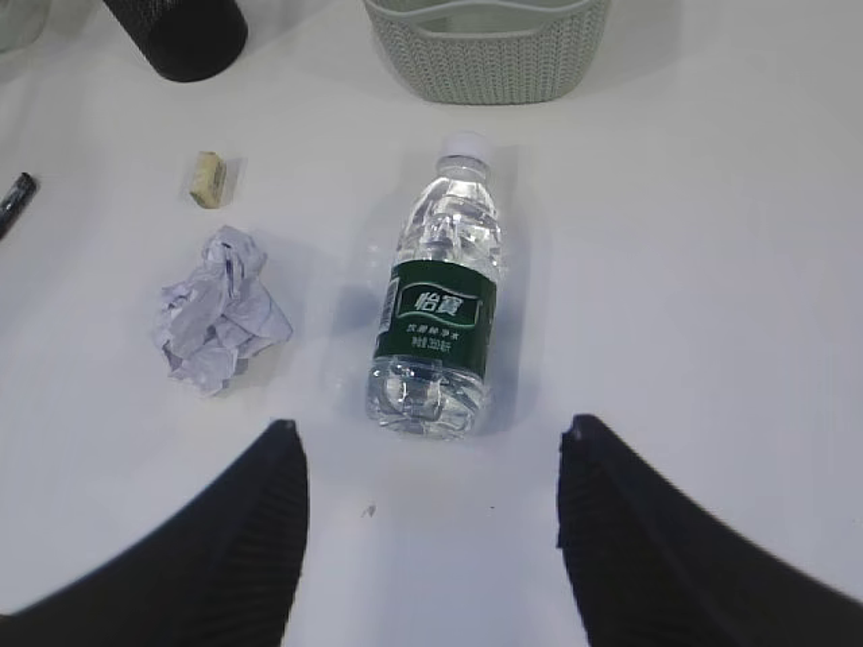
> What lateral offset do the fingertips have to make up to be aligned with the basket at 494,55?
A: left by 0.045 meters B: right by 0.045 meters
B
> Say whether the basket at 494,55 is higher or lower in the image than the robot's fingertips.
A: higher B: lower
A
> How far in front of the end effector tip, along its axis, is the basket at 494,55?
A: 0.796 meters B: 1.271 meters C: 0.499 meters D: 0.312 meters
D
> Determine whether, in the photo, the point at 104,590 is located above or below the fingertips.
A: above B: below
B
